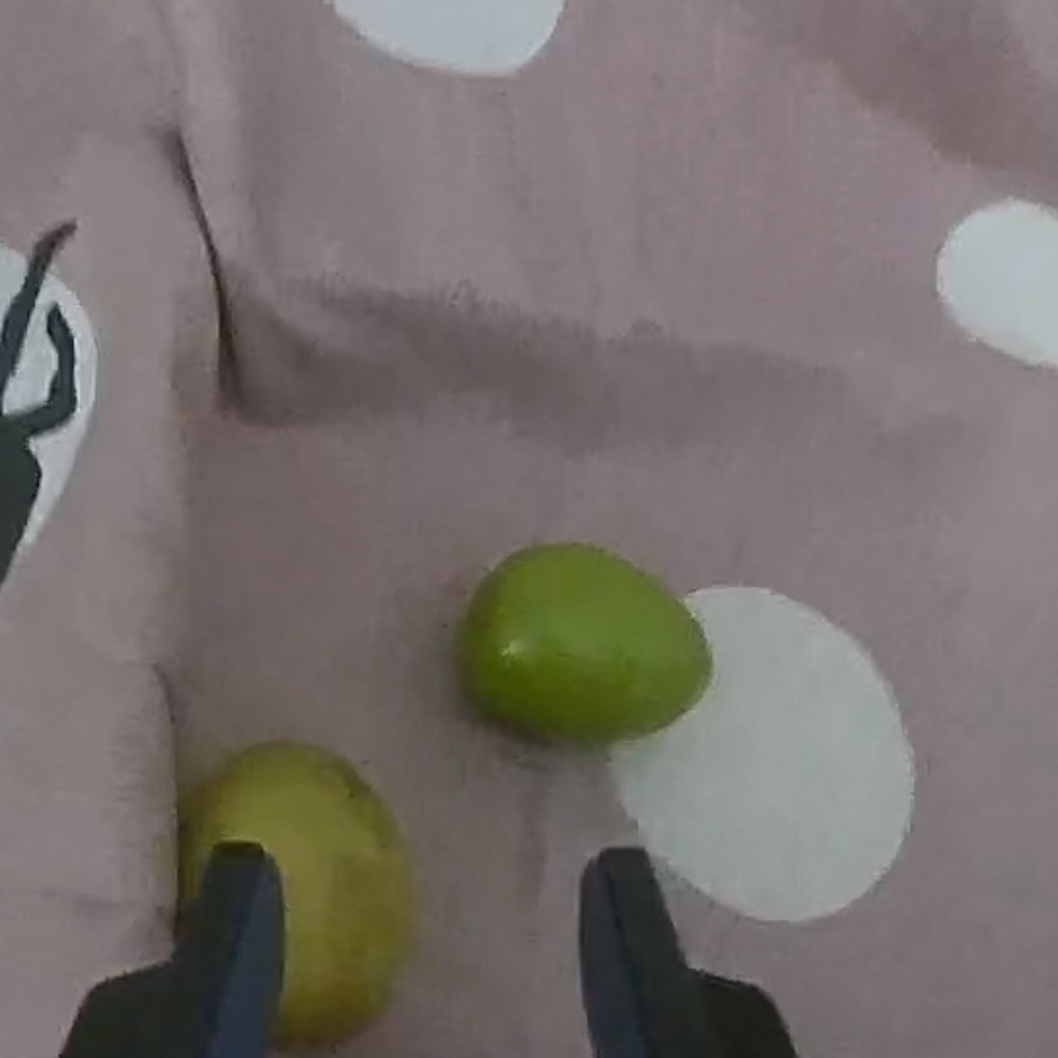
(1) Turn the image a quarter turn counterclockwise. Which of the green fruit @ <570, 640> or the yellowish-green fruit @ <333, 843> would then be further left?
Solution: The green fruit
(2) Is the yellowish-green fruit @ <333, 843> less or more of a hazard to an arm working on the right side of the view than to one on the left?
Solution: Less
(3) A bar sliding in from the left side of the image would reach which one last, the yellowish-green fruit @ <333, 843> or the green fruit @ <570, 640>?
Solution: The green fruit
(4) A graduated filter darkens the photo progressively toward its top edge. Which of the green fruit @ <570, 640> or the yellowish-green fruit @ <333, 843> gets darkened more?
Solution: The green fruit
